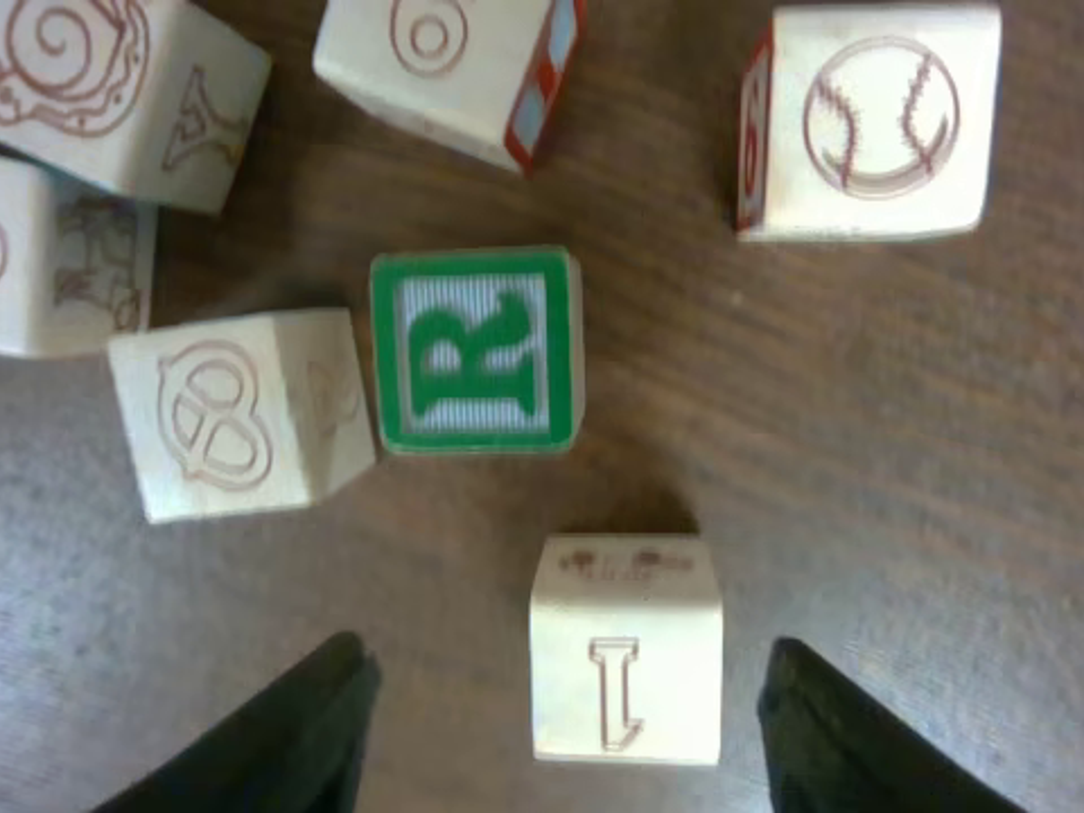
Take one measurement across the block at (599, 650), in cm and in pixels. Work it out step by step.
Physical span ≈ 2.9 cm
Edges: (531, 650), (721, 650)
Span in the image = 721 - 531 = 190 px
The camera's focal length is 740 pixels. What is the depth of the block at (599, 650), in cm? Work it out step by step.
Depth = focal length × physical span / span in the image = 740 × 2.9 / 190 = 11.3 cm
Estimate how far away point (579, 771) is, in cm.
15.2
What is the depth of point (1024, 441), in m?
0.14
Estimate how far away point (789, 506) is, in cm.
14.1
